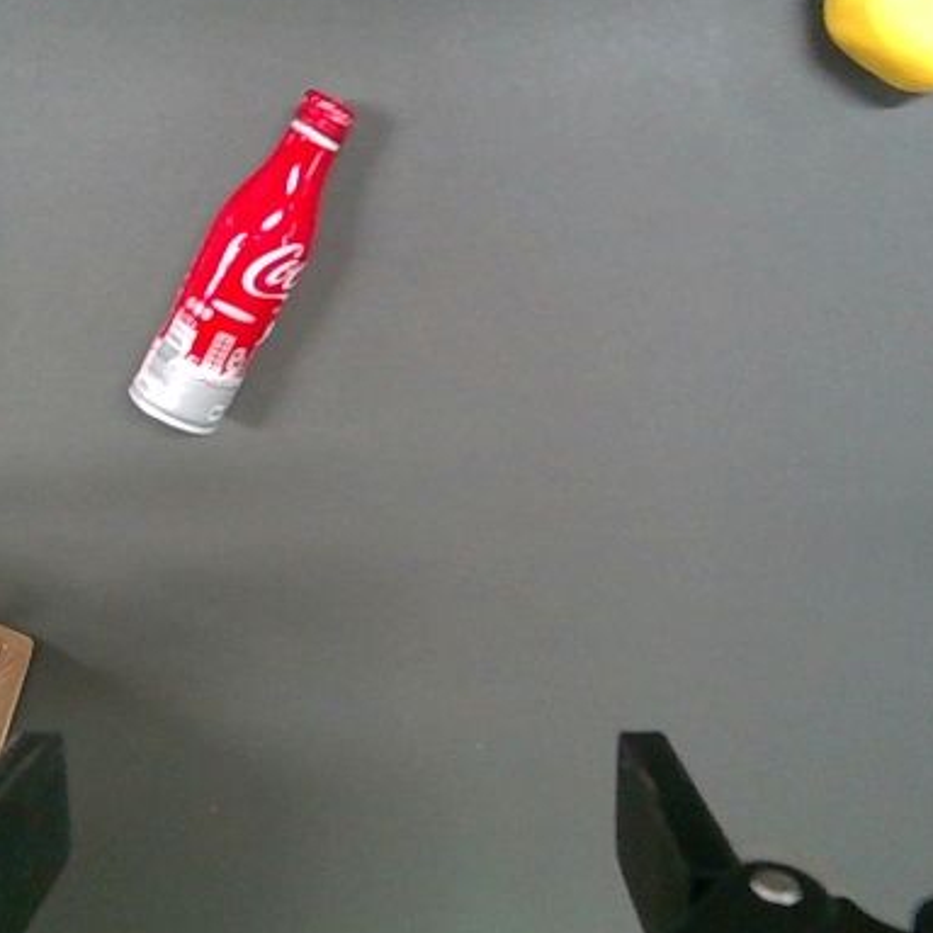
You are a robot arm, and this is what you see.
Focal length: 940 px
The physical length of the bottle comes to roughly 191 millimetres.
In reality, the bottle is 51 millimetres wide.
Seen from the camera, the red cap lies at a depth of 471 millimetres.
